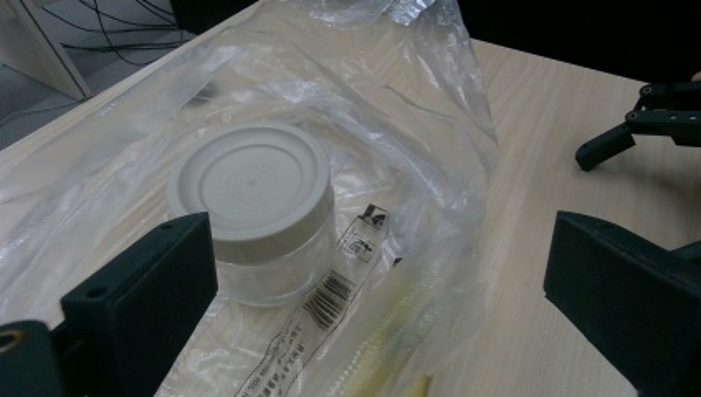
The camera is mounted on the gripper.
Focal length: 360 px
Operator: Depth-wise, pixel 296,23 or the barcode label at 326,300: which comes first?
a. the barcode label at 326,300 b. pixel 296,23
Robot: a
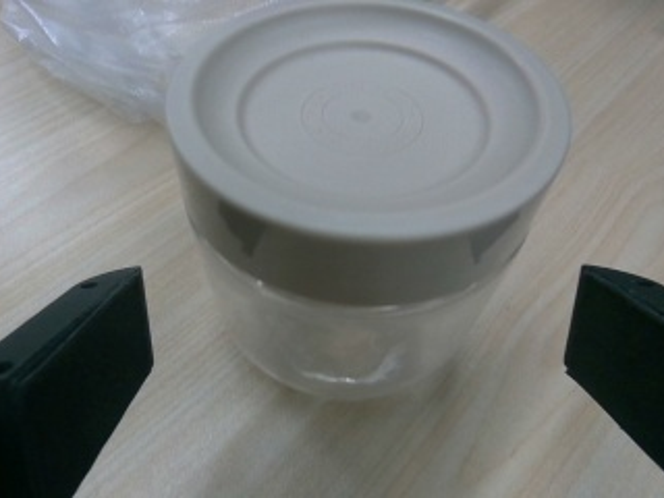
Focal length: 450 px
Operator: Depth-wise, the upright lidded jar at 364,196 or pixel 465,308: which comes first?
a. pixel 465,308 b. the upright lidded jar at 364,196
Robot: b
